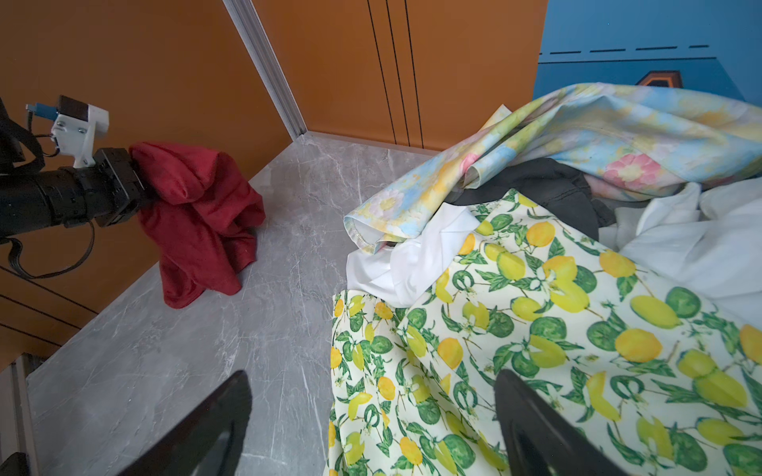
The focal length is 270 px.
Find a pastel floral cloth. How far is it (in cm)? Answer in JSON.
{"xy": [647, 139], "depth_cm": 29.2}
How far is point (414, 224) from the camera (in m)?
0.326
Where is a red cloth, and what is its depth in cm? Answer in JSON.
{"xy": [204, 212], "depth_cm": 41.8}
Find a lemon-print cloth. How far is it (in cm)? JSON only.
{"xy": [623, 348], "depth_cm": 17.6}
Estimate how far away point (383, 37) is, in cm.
48.8
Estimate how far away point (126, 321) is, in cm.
47.9
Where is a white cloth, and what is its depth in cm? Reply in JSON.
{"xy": [395, 273], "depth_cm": 31.7}
